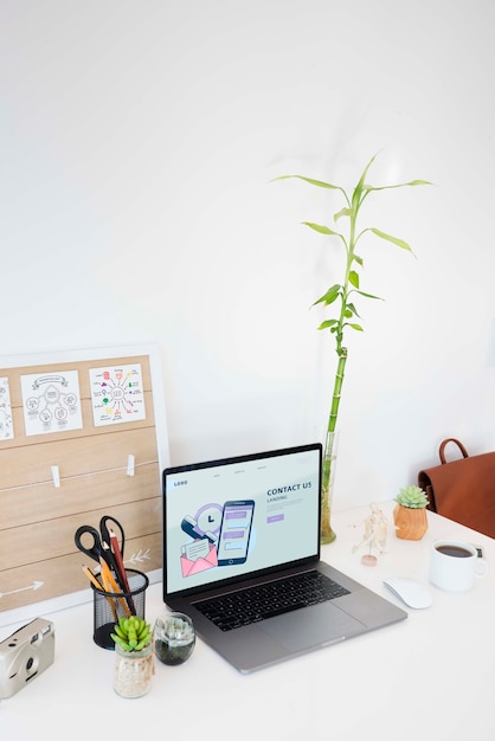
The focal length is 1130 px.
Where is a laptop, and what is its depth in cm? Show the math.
Position in the image: (259, 559)
Endpoints: (191, 464), (321, 646)
Size in the image = √((321 − 191)² + (646 − 464)²) = 224 px
Actual size ≈ 35.9 cm
Distance = focal length × actual size / size in the image = 1130 × 35.9 / 224 = 181.1 cm
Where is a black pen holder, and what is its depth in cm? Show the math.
Position in the image: (117, 606)
Endpoints: (94, 639), (142, 573)
Size in the image = √((142 − 94)² + (639 − 573)²) = 82 px
Actual size ≈ 12.2 cm
Distance = focal length × actual size / size in the image = 1130 × 12.2 / 82 = 168.1 cm
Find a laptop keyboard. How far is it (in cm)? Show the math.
Position in the image: (269, 599)
Endpoints: (204, 614), (344, 587)
Size in the image = √((344 − 204)² + (614 − 587)²) = 143 px
Actual size ≈ 22.6 cm
Distance = focal length × actual size / size in the image = 1130 × 22.6 / 143 = 178.6 cm
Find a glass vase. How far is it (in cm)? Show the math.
Position in the image: (328, 487)
Endpoints: (323, 545), (330, 432)
Size in the image = √((330 − 323)² + (545 − 432)²) = 113 px
Actual size ≈ 20.2 cm
Distance = focal length × actual size / size in the image = 1130 × 20.2 / 113 = 202.0 cm
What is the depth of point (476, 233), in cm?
228.8
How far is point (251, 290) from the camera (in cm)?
198.1
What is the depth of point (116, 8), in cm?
173.9
